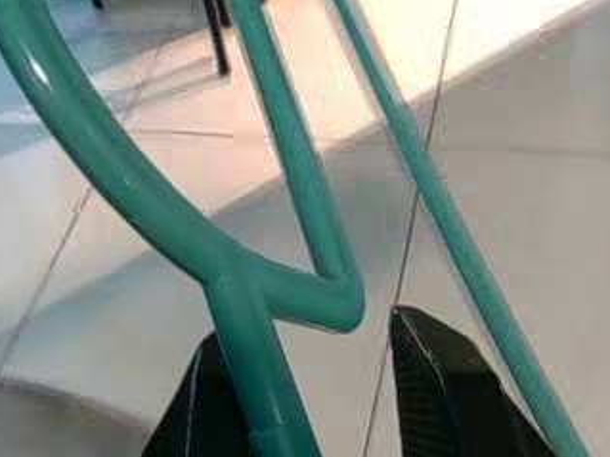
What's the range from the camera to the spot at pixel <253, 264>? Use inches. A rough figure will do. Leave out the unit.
4
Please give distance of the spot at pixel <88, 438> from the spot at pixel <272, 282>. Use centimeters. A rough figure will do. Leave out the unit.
34
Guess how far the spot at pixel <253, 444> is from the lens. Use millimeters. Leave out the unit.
81
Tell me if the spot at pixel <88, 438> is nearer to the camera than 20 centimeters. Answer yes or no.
No
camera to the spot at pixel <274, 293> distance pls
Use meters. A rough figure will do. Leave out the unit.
0.10
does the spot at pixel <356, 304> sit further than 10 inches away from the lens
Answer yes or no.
No
